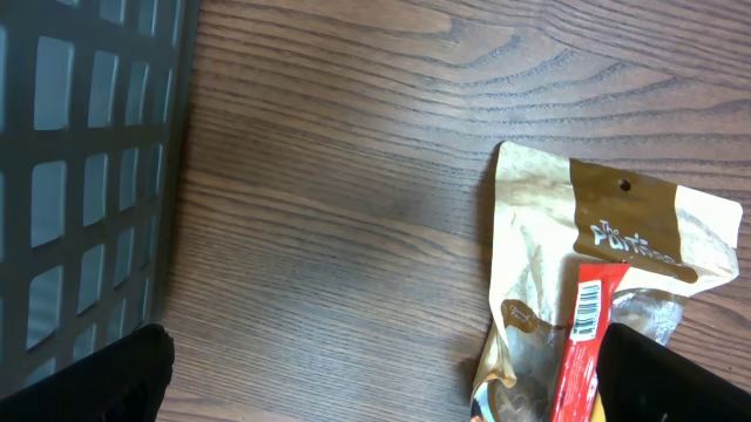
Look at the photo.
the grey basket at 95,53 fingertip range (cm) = 14.6
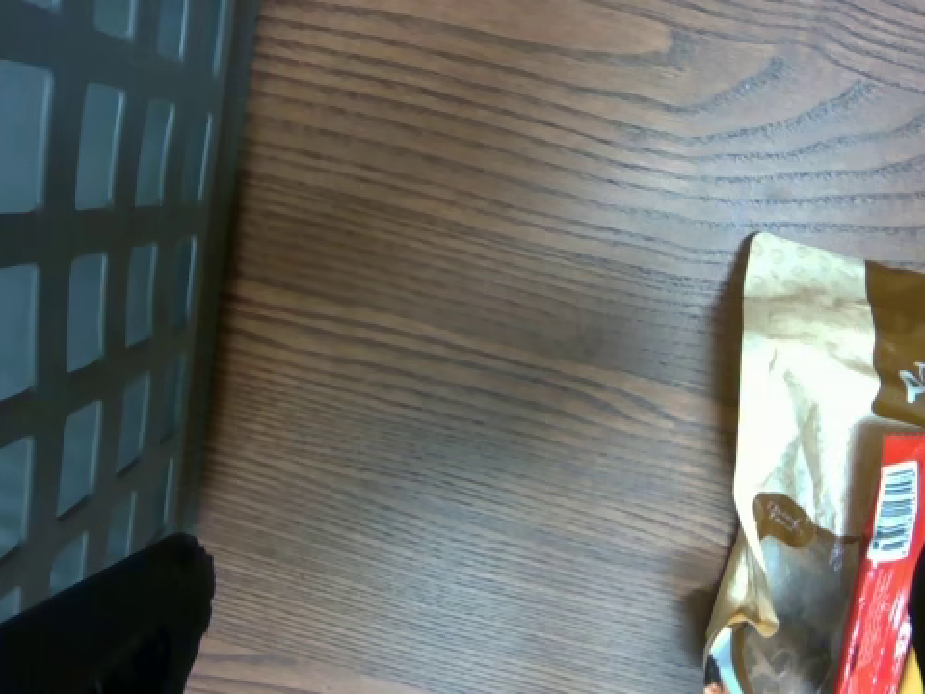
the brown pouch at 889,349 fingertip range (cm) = 16.7
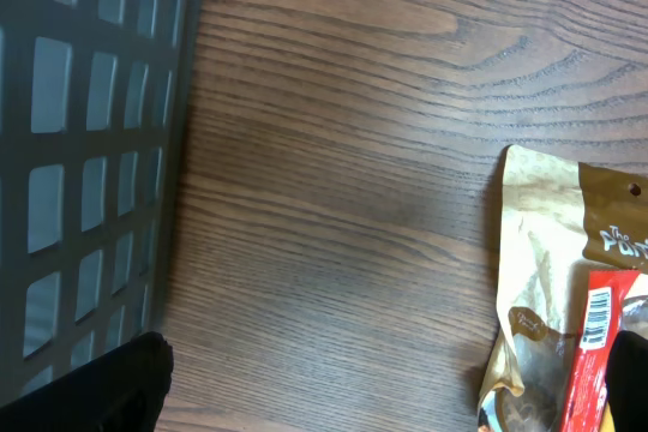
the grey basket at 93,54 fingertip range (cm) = 14.6
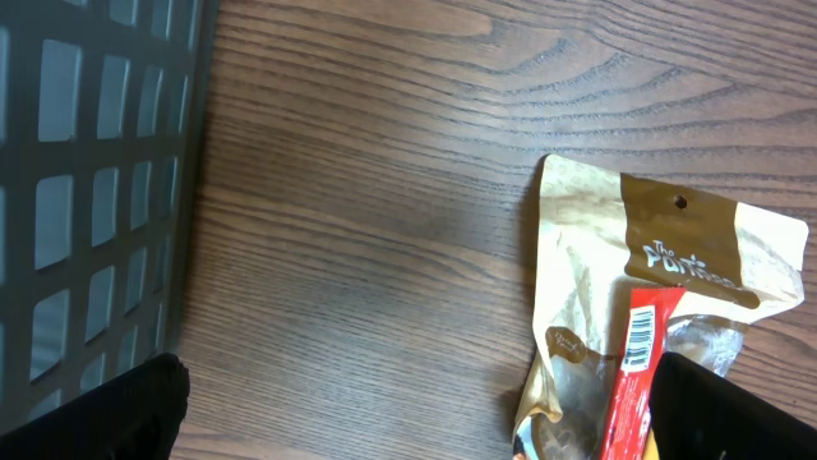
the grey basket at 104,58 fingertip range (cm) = 14.6
